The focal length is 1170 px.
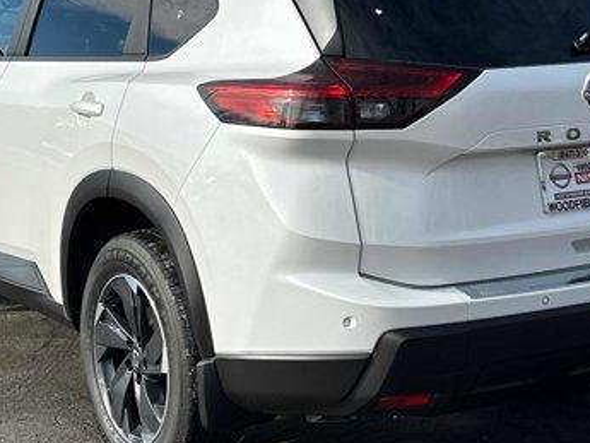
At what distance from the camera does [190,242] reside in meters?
3.39

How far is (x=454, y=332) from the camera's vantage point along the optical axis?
3.15 m

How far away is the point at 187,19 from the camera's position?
11.9ft

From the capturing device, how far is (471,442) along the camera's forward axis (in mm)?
4258

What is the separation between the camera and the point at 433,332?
10.3 ft

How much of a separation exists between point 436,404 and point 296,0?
1185 mm

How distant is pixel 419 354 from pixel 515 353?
0.30 meters

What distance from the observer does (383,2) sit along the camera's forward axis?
3.25 meters

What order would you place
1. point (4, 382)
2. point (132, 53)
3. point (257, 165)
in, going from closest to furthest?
point (257, 165) → point (132, 53) → point (4, 382)

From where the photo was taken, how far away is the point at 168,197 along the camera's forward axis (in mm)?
3450

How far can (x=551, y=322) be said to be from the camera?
3.28 meters

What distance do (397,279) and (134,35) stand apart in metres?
1.31

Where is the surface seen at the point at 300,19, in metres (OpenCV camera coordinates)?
(0.01, -0.56, 3.22)

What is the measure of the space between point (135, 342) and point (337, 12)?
131 centimetres

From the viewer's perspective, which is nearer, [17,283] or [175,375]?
[175,375]

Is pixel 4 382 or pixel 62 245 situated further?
pixel 4 382

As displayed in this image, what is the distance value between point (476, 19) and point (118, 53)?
123 centimetres

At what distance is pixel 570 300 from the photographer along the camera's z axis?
3.32 m

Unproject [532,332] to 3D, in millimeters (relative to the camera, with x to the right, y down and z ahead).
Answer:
(654, 305, 3248)

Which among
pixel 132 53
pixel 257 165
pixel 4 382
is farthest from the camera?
pixel 4 382

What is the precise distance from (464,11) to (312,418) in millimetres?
1260

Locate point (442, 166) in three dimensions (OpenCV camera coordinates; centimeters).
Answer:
(40, -15, 318)
